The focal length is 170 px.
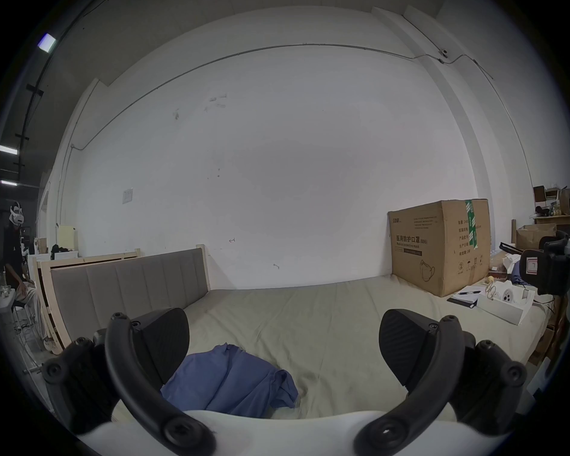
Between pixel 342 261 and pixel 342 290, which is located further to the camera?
pixel 342 261

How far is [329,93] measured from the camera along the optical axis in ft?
4.125

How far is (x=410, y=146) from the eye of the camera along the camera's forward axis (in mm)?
1185

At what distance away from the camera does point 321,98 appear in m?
1.263

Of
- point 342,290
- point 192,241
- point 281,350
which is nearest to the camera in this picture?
point 281,350

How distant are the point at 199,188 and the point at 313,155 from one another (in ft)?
3.248

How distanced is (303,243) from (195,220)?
91.8cm

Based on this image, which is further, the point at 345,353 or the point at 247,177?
the point at 247,177

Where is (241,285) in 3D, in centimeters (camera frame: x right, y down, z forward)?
(-34.8, 45.9, 128.3)

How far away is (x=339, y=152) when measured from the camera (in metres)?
1.243

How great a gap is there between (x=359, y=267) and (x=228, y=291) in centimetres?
103.6

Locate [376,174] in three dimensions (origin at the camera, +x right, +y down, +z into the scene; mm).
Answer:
(738, -432, 1214)

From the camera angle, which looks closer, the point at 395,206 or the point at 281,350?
the point at 281,350

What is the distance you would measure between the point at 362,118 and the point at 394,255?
47.78 inches

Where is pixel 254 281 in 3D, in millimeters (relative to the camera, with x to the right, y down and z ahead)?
(-235, 421, 1275)

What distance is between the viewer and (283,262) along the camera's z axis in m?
1.260

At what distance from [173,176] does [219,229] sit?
0.746 m

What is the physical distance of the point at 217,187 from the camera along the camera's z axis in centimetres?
132.0

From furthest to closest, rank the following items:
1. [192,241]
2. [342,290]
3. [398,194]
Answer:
[192,241]
[398,194]
[342,290]

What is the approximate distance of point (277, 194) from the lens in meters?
1.276

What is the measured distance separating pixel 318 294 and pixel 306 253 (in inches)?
13.51

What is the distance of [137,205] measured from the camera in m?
1.399

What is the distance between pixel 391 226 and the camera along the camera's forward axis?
116.3 centimetres
